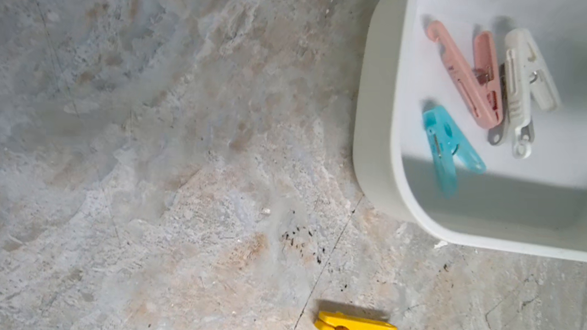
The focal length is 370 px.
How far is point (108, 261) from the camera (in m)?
0.210
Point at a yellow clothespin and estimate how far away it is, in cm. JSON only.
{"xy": [342, 327], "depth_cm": 24.4}
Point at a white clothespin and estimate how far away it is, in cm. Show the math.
Pixel: (529, 80)
Edge pixels: (506, 94), (558, 92)
Size in the image = sqrt((558 - 506)^2 + (94 - 92)^2) = 52 px
Real size: about 3.6 cm
Depth = focal length * real size / size in the image = 370 * 3.6 / 52 = 25.6 cm
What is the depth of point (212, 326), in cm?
22.8
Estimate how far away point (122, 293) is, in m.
0.213
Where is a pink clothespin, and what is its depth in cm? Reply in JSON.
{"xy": [477, 82], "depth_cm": 26.3}
